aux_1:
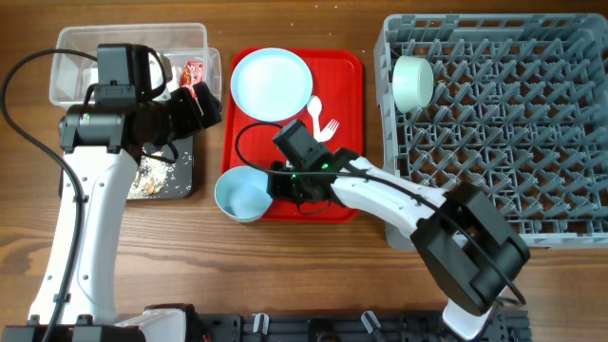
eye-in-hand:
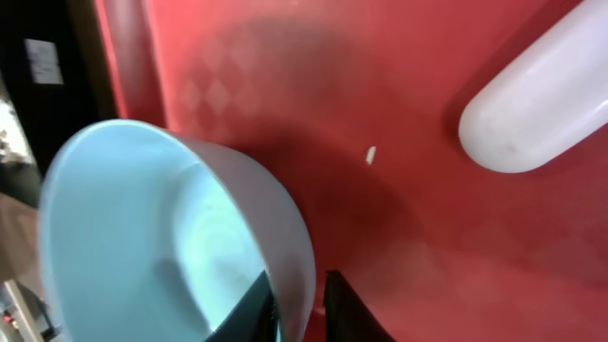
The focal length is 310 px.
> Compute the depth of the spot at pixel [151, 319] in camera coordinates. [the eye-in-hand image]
Approximately 5.7 in.
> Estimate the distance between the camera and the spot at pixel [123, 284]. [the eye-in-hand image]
Approximately 5.7 in.
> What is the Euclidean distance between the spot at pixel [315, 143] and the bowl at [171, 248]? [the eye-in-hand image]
Approximately 3.8 in.
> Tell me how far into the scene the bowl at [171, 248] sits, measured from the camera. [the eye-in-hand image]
Approximately 6.2 in.
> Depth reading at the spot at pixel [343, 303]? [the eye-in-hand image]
Approximately 2.7 in.
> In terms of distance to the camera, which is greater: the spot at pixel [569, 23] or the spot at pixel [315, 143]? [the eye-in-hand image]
The spot at pixel [315, 143].
